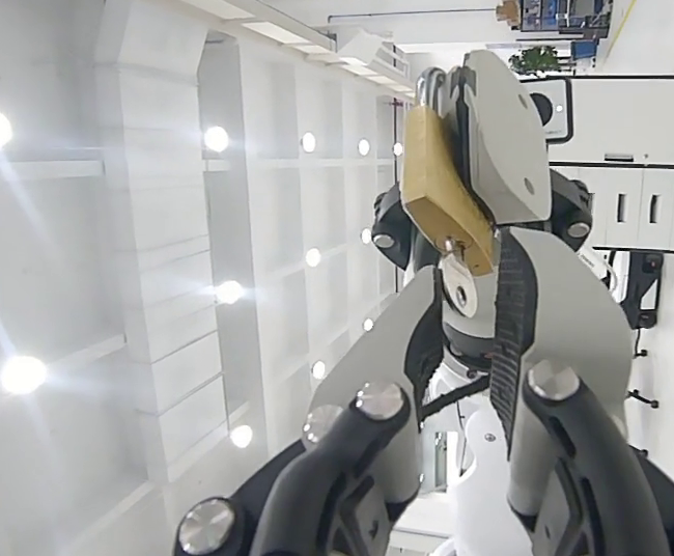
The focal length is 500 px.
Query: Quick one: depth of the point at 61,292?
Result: approximately 4.14 m
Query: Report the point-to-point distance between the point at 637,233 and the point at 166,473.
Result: approximately 4.53 m
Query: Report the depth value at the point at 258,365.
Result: approximately 5.82 m
